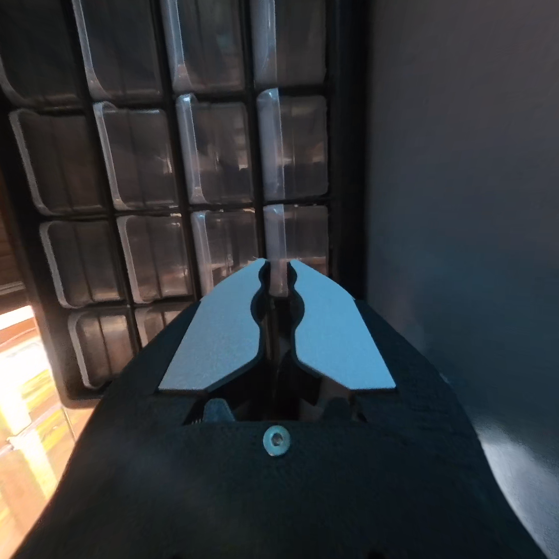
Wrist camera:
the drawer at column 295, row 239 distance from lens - 14.5 centimeters
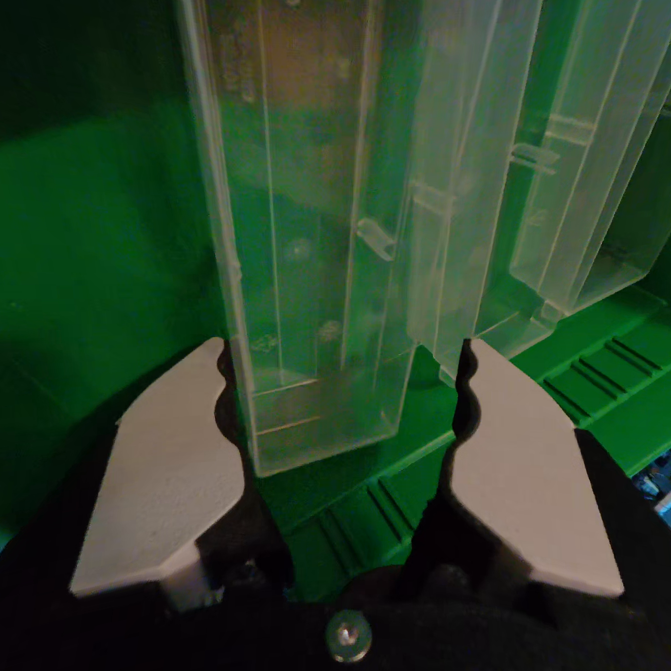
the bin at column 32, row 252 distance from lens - 10.4 centimeters
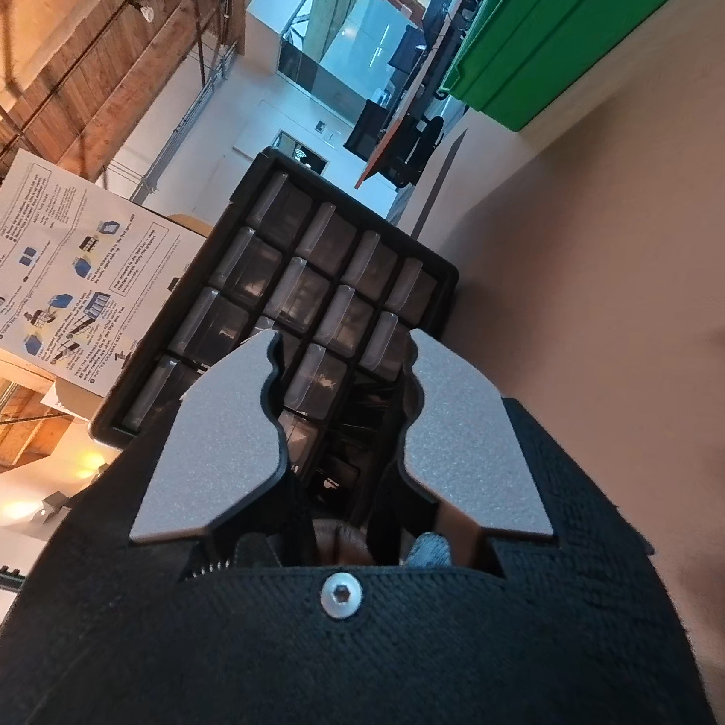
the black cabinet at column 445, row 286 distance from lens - 33.1 centimeters
